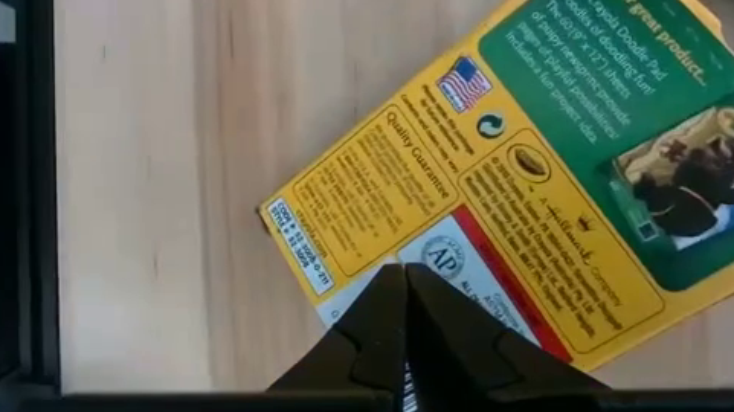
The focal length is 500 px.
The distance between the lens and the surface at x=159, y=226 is 14.1 centimetres.
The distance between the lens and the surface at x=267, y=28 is 13.1 centimetres.
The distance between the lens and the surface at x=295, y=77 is 12.7 centimetres.
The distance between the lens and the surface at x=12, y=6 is 17.1 centimetres.
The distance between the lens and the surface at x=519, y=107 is 10.2 centimetres.
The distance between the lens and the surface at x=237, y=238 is 12.9 centimetres.
